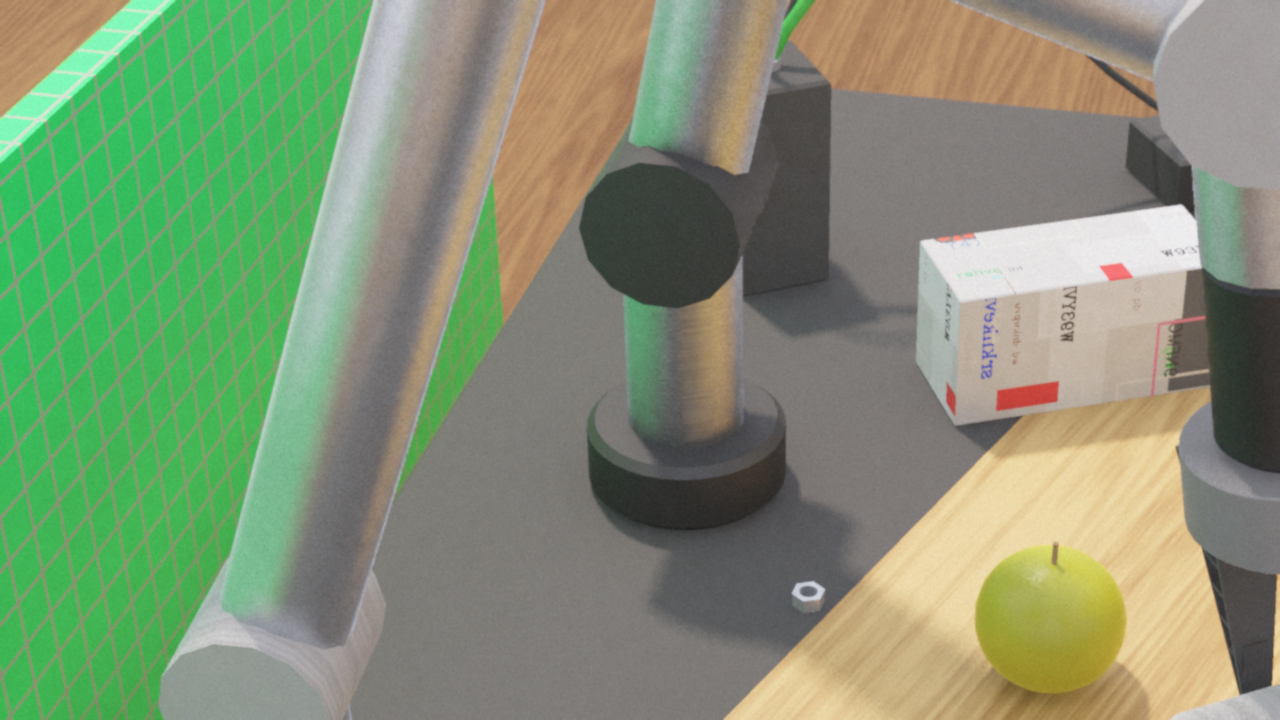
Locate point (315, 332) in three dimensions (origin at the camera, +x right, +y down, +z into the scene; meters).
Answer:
(-0.105, -0.009, 0.781)

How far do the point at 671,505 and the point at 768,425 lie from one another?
0.201ft

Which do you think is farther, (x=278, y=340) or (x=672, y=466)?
(x=278, y=340)

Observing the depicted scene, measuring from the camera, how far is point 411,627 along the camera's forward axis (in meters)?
1.061

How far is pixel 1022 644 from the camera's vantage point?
0.980 meters

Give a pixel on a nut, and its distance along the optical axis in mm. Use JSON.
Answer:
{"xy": [808, 597], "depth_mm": 1059}

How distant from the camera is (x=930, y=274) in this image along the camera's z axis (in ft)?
3.885

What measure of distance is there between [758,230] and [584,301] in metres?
0.101

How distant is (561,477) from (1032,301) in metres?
0.240

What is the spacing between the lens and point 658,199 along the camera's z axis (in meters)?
1.030

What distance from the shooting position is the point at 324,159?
4.374 feet

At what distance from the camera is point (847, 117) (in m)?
1.471

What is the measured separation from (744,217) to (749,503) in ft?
0.484

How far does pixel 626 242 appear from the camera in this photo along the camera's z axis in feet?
3.431

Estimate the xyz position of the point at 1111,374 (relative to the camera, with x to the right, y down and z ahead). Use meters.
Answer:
(0.231, 0.007, 1.185)

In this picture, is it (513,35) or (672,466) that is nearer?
(513,35)

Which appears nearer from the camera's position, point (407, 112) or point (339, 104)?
point (407, 112)

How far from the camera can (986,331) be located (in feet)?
3.789
